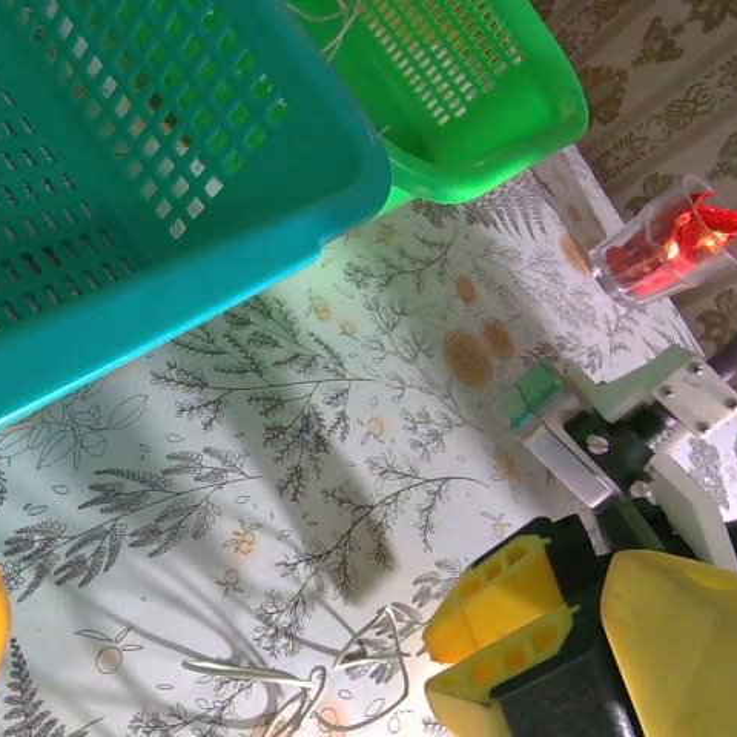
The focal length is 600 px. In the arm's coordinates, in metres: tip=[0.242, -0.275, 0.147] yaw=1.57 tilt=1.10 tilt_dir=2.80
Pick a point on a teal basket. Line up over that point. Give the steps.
Teal basket: pixel (161, 154)
Where the gripper would land: (82, 659)
Offset right in the image ≈ -0.011 m (measured in the arm's xy plane; from this camera angle, the point appears right of the landing spot)
Offset up in the image ≈ 0.184 m
Image right, in the arm's axes = (cos(yaw), sin(yaw)) = (cos(1.57), sin(1.57)) = (0.001, 1.000)
Image up, in the arm's axes = (-sin(yaw), cos(yaw)) = (-1.000, 0.001)
Move = offset right · image right + offset up · image up = -0.011 · (0.001, 1.000) + 0.184 · (-1.000, 0.001) = (-0.184, -0.011) m
New position = tip + move = (0.242, -0.275) + (-0.184, -0.011) = (0.058, -0.286) m
Length of the move = √((-0.184)² + (-0.011)²) = 0.184 m
Lined up to begin with (within 0.02 m)? 0.184 ≥ 0.02, so no
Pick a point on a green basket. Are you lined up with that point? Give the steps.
Green basket: pixel (465, 83)
Where the gripper would land: (82, 659)
Offset right in the image ≈ 0.185 m
Offset up in the image ≈ 0.366 m
Image right, in the arm's axes = (cos(yaw), sin(yaw)) = (cos(1.57), sin(1.57)) = (0.001, 1.000)
Image up, in the arm's axes = (-sin(yaw), cos(yaw)) = (-1.000, 0.001)
Move = offset right · image right + offset up · image up = 0.185 · (0.001, 1.000) + 0.366 · (-1.000, 0.001) = (-0.366, 0.185) m
New position = tip + move = (0.242, -0.275) + (-0.366, 0.185) = (-0.124, -0.090) m
Length of the move = √((-0.366)² + 0.185²) = 0.410 m
Lined up (within 0.02 m)? 0.410 ≥ 0.02, so no
